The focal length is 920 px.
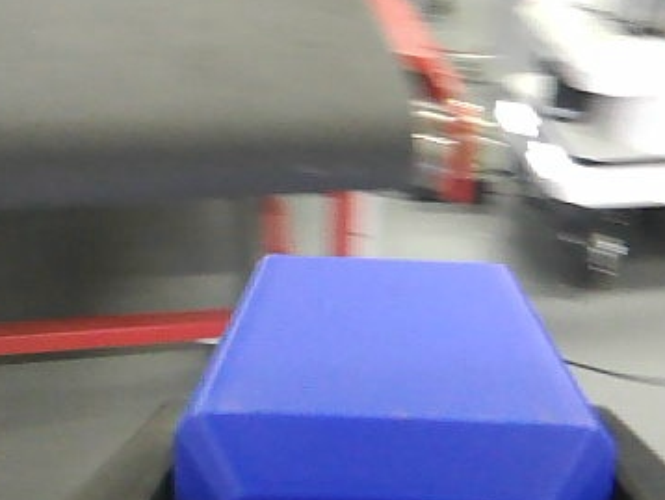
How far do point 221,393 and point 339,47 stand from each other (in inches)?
38.06

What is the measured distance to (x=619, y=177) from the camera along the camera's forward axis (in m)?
1.792

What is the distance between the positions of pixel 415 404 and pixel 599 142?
180.9cm

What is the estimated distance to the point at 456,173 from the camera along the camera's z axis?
872 millimetres

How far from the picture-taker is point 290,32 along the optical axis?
1.079 meters

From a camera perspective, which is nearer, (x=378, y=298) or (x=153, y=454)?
(x=153, y=454)

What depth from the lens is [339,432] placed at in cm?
9.2

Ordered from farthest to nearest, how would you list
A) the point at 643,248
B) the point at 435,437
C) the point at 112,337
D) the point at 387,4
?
the point at 643,248 → the point at 112,337 → the point at 387,4 → the point at 435,437

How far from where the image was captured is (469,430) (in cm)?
9.2

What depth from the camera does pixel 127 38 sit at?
1.062 metres

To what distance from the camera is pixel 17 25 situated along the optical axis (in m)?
1.089

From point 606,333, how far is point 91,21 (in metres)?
1.140

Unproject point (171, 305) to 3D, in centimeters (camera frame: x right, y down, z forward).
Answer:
(-30.1, 10.5, 175.9)

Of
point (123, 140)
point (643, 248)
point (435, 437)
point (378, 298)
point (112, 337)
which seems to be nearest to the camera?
point (435, 437)

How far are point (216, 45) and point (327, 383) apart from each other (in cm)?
98.4

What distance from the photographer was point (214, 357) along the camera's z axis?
0.365 feet

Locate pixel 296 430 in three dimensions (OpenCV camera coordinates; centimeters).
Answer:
(-0.4, 1.8, 9.2)

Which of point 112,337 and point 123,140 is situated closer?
point 123,140

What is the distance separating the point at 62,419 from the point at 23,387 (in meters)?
0.121

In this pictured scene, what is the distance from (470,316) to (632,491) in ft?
0.111

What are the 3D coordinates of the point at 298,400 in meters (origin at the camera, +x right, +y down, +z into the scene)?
(-0.004, 0.016, 0.096)

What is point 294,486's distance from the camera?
87 mm

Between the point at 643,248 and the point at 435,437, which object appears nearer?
the point at 435,437
